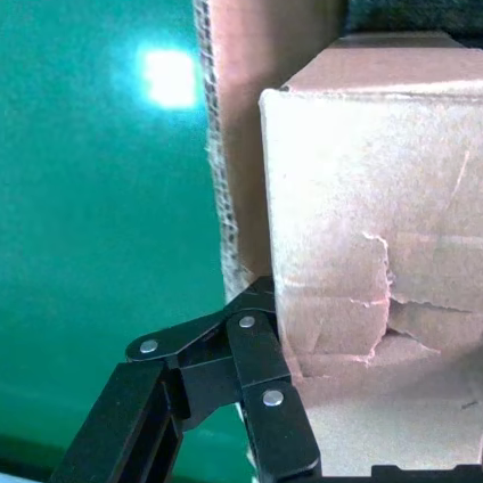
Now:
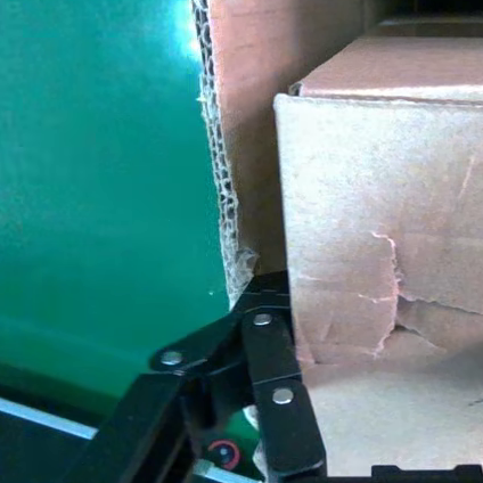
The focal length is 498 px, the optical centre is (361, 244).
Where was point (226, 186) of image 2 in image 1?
[227, 216]
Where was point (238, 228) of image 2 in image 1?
[237, 250]
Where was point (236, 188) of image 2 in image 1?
[236, 218]
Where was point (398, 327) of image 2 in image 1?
moved
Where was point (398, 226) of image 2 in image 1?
moved
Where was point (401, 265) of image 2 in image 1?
moved
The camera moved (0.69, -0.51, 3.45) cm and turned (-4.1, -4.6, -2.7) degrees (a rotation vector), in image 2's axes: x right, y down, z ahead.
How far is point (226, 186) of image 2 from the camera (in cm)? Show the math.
Match in image 1: (227, 216)
Lens distortion: small
Without the rotation = (227, 216) rotated by (4.1, 4.6, 2.7) degrees = (271, 176)
Shift in x = 271 - 226 = 45 px
Pixels from centre = 271 - 361 = -90 px
Depth = (focal length * move right - pixels from centre * move ahead) / shift = (498 * 0.69 - (-90) * 3.45) / 45 = (343.62 - (-310.5)) / 45 = 654.12 / 45 = 14.5 cm
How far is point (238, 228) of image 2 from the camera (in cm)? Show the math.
Match in image 1: (237, 250)
Lens distortion: small
Without the rotation = (237, 250) rotated by (4.1, 4.6, 2.7) degrees = (279, 210)
Shift in x = 279 - 238 = 41 px
Pixels from centre = 279 - 361 = -82 px
Depth = (focal length * move right - pixels from centre * move ahead) / shift = (498 * 0.69 - (-82) * 3.45) / 41 = (343.62 - (-282.9)) / 41 = 626.52 / 41 = 15.3 cm
